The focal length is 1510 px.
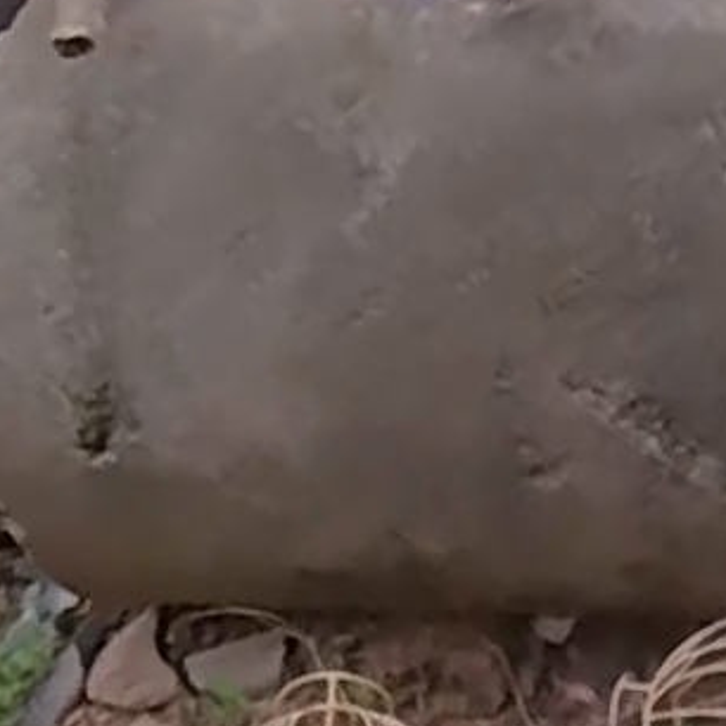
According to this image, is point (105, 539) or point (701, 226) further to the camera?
point (105, 539)

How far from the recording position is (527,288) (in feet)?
3.010

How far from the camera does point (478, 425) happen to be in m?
0.949

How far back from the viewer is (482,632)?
3.851 ft

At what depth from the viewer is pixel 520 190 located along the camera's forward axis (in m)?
0.911

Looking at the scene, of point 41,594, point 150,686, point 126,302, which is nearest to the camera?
point 126,302

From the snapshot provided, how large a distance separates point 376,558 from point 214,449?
0.442ft

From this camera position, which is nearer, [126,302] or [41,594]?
[126,302]

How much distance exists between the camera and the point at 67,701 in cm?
122.1

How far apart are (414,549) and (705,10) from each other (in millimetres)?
403

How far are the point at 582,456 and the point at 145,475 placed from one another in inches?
11.49

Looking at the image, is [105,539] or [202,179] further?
[105,539]

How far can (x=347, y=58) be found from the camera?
97.2 centimetres

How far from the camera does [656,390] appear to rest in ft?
2.991

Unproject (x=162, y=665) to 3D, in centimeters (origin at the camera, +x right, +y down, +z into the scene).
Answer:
(-15.9, 24.2, 122.5)

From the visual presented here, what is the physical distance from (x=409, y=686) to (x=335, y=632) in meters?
0.078

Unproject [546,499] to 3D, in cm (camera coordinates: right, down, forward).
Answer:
(11.9, 8.8, 96.7)

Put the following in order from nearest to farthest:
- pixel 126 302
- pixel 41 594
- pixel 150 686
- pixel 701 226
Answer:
pixel 701 226
pixel 126 302
pixel 150 686
pixel 41 594

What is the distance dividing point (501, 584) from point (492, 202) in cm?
29.0

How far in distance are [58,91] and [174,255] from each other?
0.141m

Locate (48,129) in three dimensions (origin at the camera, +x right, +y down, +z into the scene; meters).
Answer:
(-0.206, -0.154, 1.014)

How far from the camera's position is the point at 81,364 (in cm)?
99.1

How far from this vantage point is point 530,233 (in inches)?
35.88
